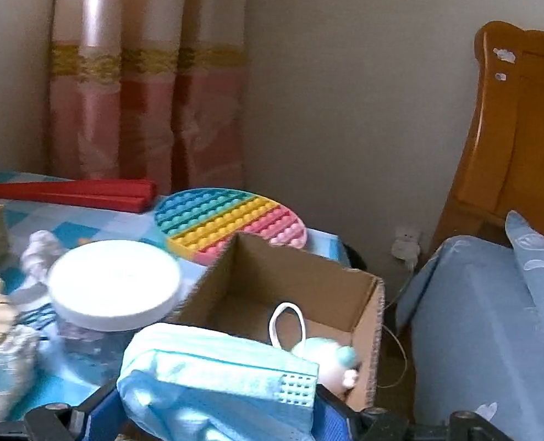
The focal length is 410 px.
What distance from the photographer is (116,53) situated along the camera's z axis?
56.9 cm

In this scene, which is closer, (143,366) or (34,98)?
(143,366)

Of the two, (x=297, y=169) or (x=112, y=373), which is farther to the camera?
(x=297, y=169)

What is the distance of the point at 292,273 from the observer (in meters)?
0.350

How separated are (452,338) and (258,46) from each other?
88.6 cm

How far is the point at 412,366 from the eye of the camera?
993 millimetres

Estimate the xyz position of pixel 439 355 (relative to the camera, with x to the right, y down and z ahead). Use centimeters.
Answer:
(37.5, 27.8, 81.0)

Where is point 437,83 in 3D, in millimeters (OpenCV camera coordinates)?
(462, -396, 1039)

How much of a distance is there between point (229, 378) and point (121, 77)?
663mm

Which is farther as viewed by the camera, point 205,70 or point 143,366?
point 205,70

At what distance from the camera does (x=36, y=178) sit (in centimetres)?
56.2

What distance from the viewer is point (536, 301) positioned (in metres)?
0.730

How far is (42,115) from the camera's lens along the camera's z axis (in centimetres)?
67.3

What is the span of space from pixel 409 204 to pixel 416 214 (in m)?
0.040

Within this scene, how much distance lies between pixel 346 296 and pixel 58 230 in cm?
33.5

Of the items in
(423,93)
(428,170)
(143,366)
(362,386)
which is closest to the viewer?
(143,366)

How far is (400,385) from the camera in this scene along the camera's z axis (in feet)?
3.271

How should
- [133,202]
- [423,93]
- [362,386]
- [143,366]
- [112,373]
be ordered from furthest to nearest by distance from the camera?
[423,93]
[133,202]
[112,373]
[362,386]
[143,366]

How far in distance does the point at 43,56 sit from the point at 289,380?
2.455 feet

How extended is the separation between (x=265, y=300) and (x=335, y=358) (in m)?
0.115

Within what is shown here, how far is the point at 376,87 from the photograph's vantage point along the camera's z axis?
3.531 feet

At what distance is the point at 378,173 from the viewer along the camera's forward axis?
1.174 m

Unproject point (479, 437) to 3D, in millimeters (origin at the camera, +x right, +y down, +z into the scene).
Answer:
(54, 51, 83)
